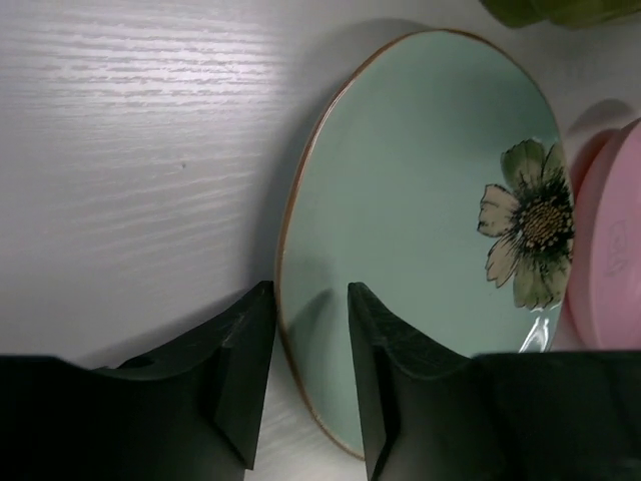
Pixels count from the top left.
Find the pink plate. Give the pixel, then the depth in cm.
606,251, 29.7 centimeters

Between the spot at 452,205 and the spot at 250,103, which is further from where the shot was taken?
The spot at 452,205.

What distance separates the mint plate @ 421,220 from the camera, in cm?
Around 18.5 centimeters.

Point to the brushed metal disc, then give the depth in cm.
This image doesn't seem to have a brushed metal disc in it.

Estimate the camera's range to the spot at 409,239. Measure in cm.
Around 18.2 centimeters.

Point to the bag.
I can't see the bag here.

